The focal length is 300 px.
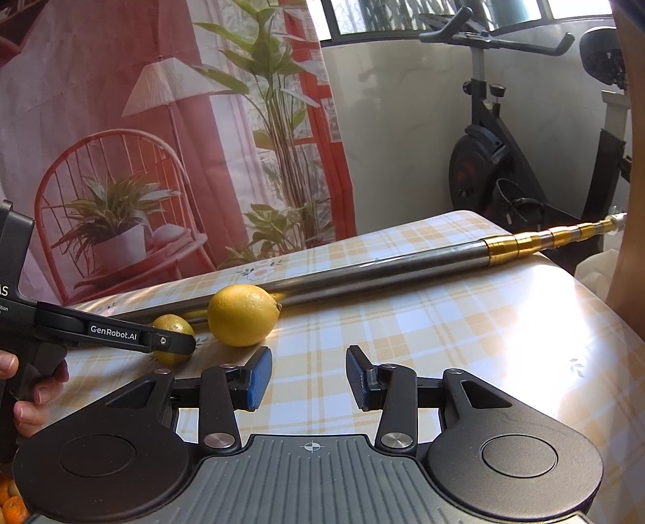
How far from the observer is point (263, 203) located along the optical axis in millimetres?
812

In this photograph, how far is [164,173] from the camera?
0.628m

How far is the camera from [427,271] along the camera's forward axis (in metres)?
0.277

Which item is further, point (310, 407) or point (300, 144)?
point (300, 144)

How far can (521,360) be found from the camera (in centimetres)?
17.3

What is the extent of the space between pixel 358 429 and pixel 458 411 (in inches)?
4.71

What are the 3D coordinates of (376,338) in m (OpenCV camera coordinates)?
(0.054, 0.046, 0.236)

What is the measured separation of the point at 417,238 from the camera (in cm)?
37.8

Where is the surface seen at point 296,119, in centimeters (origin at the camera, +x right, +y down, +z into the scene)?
(-3.6, -46.4, 77.1)

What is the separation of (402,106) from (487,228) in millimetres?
1024

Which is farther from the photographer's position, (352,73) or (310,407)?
(352,73)

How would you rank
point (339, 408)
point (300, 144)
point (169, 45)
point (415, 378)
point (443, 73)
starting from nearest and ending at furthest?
1. point (415, 378)
2. point (339, 408)
3. point (169, 45)
4. point (300, 144)
5. point (443, 73)

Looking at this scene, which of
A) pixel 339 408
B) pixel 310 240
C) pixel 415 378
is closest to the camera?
pixel 415 378

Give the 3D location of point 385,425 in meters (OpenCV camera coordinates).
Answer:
(0.018, 0.034, 0.064)

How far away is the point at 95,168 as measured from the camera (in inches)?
20.62

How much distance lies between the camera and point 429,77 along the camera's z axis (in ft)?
3.362

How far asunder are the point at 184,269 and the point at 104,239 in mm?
227

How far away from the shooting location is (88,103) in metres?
0.453

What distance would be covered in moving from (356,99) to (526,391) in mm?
1264

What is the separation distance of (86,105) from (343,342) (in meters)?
0.731

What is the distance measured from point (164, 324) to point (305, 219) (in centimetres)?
69.1

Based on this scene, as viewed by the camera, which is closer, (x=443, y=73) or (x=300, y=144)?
(x=300, y=144)

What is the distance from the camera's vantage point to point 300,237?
90.3 cm
